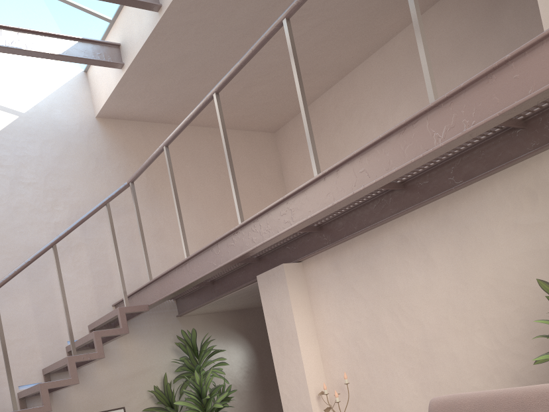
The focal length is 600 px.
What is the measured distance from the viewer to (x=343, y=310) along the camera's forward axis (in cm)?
438

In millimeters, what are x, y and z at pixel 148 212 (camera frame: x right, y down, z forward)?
(-1381, 85, 6826)

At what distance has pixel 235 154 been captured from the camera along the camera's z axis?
7767 mm

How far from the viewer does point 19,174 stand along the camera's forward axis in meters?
6.20

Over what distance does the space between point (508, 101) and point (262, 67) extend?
428 centimetres

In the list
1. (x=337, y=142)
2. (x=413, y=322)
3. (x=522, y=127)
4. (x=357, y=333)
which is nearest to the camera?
(x=522, y=127)

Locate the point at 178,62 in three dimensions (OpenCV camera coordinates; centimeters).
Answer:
(-90, -131, 618)

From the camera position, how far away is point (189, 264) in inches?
190

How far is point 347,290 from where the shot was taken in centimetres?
436

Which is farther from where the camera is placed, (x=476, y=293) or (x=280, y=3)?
(x=280, y=3)

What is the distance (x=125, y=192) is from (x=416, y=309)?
3.96 m

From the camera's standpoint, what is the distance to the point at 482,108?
2.65 m

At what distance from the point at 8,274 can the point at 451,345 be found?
11.5 ft

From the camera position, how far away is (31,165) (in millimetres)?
6295

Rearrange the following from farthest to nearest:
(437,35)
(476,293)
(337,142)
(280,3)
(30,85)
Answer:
1. (337,142)
2. (30,85)
3. (437,35)
4. (280,3)
5. (476,293)

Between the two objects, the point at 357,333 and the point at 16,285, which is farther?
the point at 16,285

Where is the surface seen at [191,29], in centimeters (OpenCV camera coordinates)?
(-71, -147, 574)

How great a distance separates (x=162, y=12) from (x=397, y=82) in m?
2.40

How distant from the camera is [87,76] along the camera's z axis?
699 cm

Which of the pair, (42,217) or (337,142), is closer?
(42,217)

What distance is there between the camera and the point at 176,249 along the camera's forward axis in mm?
6847

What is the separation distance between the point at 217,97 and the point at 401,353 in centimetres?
216

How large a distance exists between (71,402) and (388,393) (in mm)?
3275
